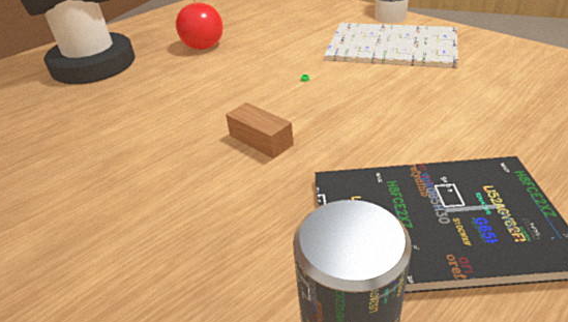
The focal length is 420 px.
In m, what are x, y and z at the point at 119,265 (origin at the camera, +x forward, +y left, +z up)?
(0.391, 0.150, -0.096)

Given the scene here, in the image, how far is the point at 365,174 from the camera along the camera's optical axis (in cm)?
43.9

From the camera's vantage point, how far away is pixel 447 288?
1.115 ft

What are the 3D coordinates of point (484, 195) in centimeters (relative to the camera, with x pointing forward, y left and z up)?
(40.1, -19.3, -3.3)

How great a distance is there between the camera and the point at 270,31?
2.645 ft

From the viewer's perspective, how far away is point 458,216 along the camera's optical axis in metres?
0.38

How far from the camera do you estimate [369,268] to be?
0.22 meters

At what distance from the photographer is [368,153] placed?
0.49 metres

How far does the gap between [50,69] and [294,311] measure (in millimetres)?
586

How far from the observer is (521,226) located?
36.7 centimetres

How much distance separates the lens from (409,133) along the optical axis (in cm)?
51.3

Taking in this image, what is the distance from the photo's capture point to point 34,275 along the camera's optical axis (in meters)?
0.39

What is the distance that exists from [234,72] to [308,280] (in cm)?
50.8

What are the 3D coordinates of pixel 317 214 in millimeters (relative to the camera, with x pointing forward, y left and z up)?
(250, -20, -32)
